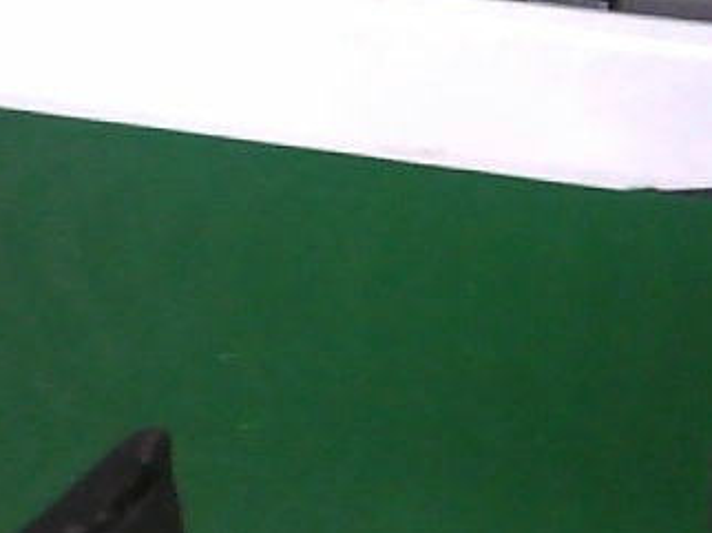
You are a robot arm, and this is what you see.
How far forward must the end effector still travel before its fingertips draw level with the green conveyor belt seen at 438,388?
Answer:
161 millimeters
In which direction and by how much should the end effector translate sideways to align with the green conveyor belt seen at 438,388?
Answer:
Left 3 millimeters
